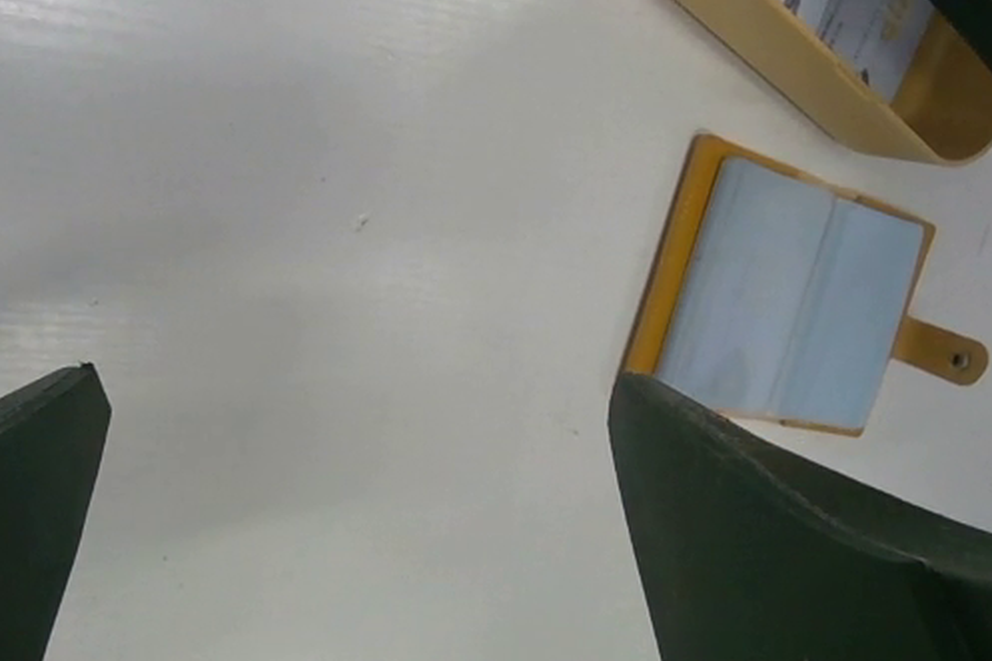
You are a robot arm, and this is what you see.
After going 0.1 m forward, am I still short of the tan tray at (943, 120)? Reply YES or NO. YES.
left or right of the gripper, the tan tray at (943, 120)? right
